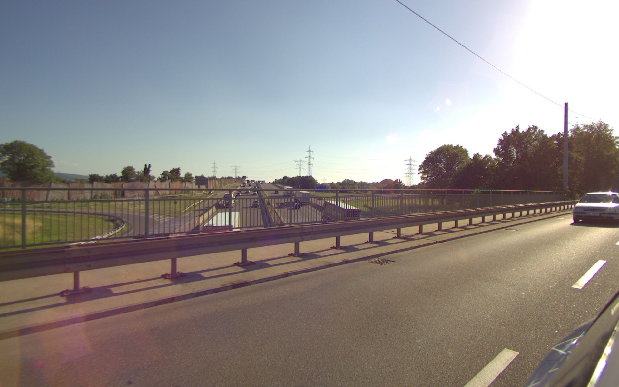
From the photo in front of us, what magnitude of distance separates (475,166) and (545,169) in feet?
121

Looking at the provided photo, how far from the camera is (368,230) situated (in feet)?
26.6

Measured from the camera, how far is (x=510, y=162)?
46.7 m

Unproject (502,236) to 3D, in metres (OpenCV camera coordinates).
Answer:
(6.35, 1.45, 10.33)

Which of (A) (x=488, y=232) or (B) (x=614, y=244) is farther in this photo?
(A) (x=488, y=232)

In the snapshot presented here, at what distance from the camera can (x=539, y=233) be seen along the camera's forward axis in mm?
11051

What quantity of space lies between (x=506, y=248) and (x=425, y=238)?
2027 millimetres

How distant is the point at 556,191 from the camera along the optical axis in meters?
35.9

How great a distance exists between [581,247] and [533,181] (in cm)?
4248

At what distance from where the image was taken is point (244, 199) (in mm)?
9985

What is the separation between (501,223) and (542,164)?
37.7m

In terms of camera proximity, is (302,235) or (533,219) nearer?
(302,235)

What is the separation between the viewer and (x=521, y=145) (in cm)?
4620

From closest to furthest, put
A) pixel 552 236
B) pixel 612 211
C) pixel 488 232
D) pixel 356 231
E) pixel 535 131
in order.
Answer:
pixel 356 231, pixel 552 236, pixel 488 232, pixel 612 211, pixel 535 131

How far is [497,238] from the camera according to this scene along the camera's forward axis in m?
10.1

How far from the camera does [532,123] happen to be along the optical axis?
46686 mm

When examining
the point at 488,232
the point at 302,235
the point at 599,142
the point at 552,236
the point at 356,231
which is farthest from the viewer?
the point at 599,142

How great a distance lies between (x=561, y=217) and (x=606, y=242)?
942 cm

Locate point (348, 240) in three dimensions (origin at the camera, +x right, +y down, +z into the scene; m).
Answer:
(1.18, 1.34, 8.80)

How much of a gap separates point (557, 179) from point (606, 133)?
47.2m

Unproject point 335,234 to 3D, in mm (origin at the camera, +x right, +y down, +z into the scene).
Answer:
(694, 994, 7355)

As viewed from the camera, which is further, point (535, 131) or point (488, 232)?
point (535, 131)

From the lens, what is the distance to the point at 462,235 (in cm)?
1035
